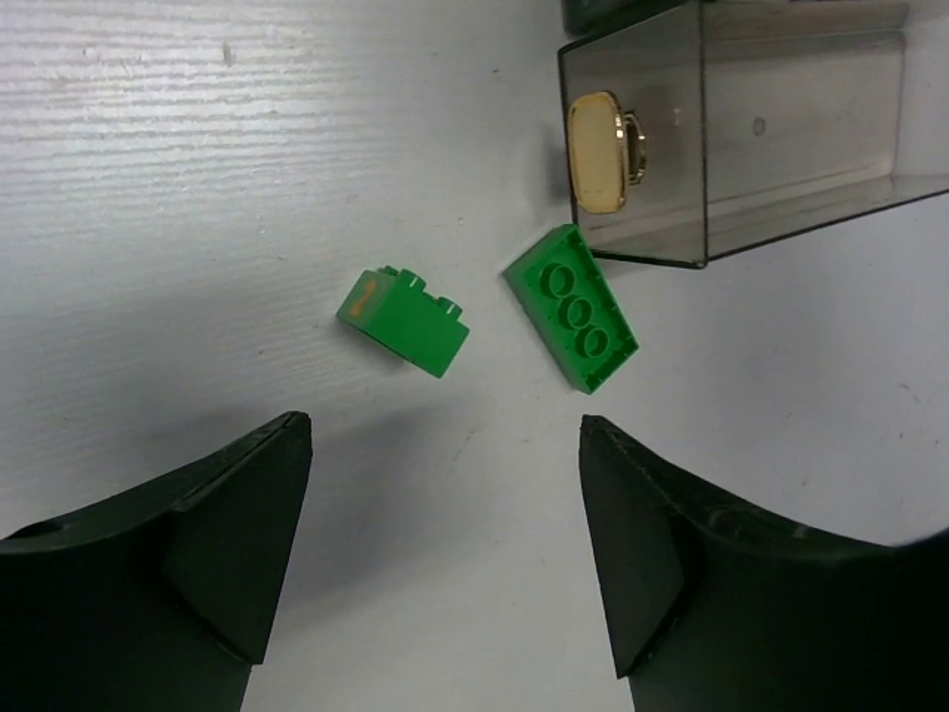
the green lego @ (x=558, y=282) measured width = 3.4 centimeters
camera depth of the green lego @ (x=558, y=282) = 23.1 centimeters
